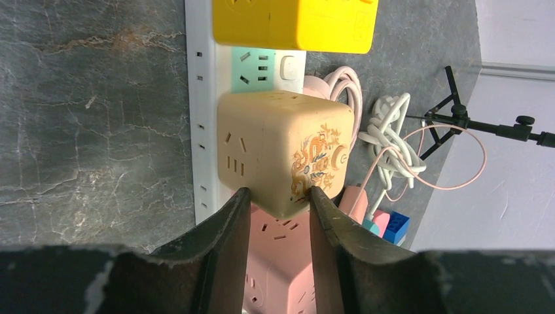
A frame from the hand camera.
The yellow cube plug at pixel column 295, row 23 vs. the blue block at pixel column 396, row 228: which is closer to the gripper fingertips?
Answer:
yellow cube plug
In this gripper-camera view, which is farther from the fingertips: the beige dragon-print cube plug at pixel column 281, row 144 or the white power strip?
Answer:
white power strip
